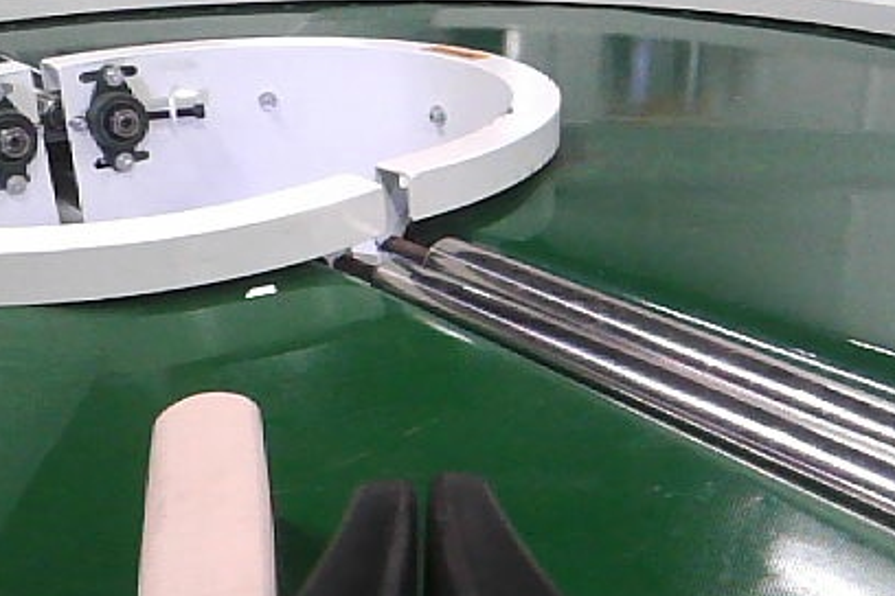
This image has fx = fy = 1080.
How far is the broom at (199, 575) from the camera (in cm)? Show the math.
Real span: about 4.0 cm
Endpoints: (139, 575), (275, 575)
Apparent span = 275 - 139 = 136 px
Distance = focal length * real span / apparent span = 1080 * 4.0 / 136 = 31.8 cm
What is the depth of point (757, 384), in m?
0.502
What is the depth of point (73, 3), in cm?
156.7
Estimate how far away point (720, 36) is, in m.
1.291
